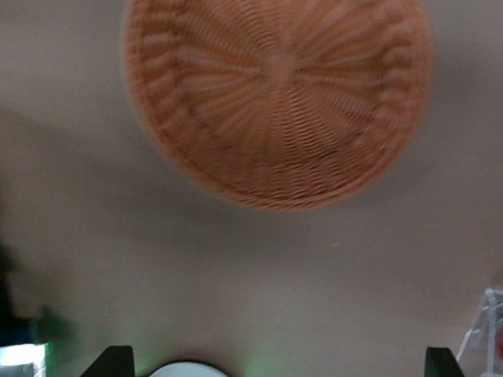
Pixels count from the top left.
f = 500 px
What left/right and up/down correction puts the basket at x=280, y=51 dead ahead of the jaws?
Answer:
2.7 centimeters to the left and 14.1 centimeters up.
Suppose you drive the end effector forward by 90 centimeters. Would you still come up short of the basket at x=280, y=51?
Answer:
No.
